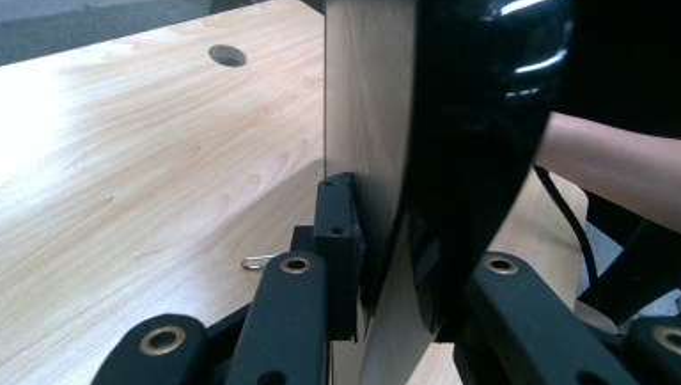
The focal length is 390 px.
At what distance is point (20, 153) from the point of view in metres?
0.31

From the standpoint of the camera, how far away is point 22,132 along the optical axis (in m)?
0.33

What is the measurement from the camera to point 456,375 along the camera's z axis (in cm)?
32.1

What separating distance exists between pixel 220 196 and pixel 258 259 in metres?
0.07

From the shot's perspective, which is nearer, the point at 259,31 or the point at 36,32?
the point at 259,31

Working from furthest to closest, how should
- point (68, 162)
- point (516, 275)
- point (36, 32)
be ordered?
1. point (36, 32)
2. point (68, 162)
3. point (516, 275)

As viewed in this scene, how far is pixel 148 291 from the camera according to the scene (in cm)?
27.7

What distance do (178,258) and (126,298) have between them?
0.154 ft

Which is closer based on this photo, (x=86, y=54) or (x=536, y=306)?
(x=536, y=306)

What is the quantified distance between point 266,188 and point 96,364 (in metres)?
0.20

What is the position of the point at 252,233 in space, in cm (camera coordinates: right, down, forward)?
(-7.8, 3.6, 34.1)

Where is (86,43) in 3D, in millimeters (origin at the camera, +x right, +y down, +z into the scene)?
(-924, -541, 1384)

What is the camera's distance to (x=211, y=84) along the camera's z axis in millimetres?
455

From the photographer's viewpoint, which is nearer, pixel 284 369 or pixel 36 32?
pixel 284 369

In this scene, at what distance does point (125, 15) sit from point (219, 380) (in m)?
1.89

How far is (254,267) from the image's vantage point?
0.32 metres

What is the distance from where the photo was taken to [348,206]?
0.315ft

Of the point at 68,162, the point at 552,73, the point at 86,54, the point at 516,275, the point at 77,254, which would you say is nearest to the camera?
the point at 552,73

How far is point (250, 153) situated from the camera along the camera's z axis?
1.323 feet

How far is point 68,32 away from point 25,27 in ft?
0.40

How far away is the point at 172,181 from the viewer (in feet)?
1.14

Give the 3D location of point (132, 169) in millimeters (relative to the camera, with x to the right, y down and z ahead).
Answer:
(-186, -21, 340)

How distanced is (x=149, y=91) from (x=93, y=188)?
0.14 m
